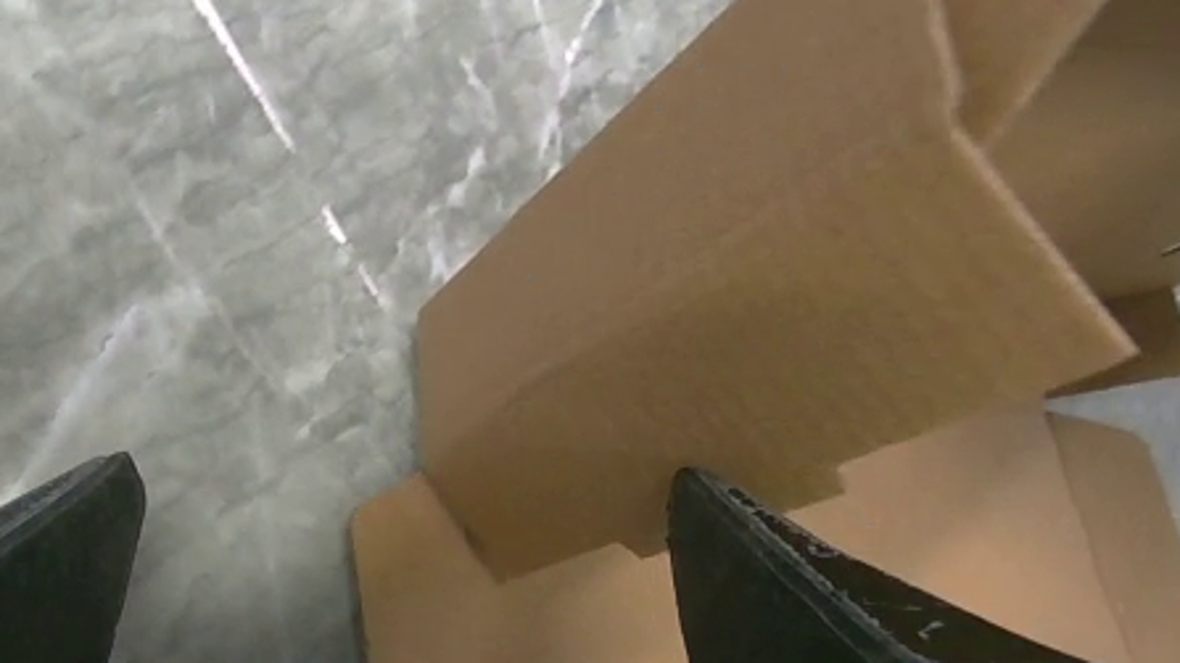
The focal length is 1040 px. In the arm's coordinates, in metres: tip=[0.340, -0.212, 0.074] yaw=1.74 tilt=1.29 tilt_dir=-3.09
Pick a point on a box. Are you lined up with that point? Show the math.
Box: pixel (914, 199)
Going straight down, the gripper lands at: (293, 561)
Gap right in the picture: about 0.029 m
Gap up in the picture: about 0.015 m
Picture right, in the arm's axes = (cos(yaw), sin(yaw)) = (cos(1.74), sin(1.74)) = (-0.168, 0.986)
Picture up, in the arm's axes = (-sin(yaw), cos(yaw)) = (-0.986, -0.168)
Move = gap right * picture right + gap up * picture up = 0.029 * (-0.168, 0.986) + 0.015 * (-0.986, -0.168) = (-0.020, 0.026) m
Target = tip + move = (0.340, -0.212) + (-0.020, 0.026) = (0.320, -0.186) m
Distance to move = sqrt((-0.020)^2 + 0.026^2) = 0.033 m
Lined up (within 0.02 m)? 0.033 >= 0.02, so no
